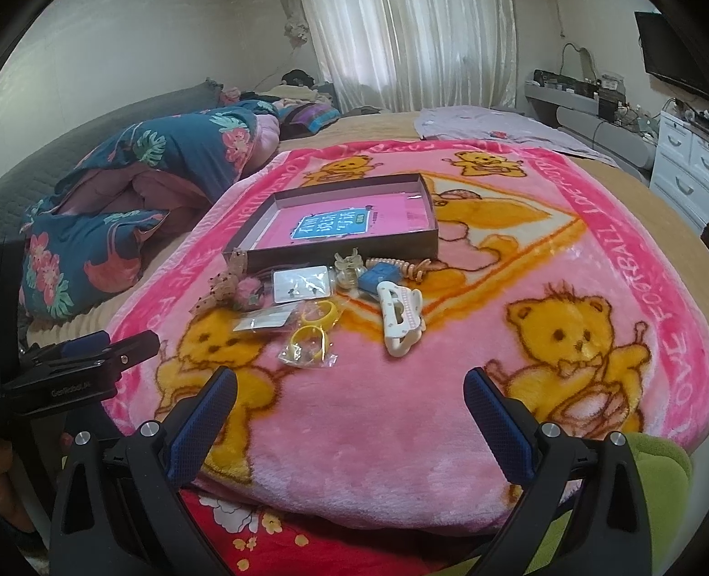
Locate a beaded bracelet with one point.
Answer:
(410,267)

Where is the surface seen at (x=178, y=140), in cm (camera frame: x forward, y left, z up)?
(49.8, 41.6, 35.6)

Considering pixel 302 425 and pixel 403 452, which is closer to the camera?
pixel 403 452

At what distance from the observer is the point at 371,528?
0.180 m

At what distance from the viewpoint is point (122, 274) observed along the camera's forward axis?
0.451 meters

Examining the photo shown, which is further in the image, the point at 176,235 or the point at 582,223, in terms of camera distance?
the point at 176,235

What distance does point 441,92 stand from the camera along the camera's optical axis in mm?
2155

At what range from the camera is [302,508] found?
0.186 meters

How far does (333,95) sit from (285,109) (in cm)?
126.9

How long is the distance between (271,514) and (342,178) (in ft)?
2.139

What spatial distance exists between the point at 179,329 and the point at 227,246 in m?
0.147

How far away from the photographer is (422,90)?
2165 millimetres

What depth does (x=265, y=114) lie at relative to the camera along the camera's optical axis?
3.511 feet

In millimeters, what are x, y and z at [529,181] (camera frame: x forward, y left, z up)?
(487, -380, 231)

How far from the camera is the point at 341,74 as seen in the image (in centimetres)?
218.9

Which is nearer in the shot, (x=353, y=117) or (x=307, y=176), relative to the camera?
(x=307, y=176)

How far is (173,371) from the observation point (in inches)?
10.39

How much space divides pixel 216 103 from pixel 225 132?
157.3 cm
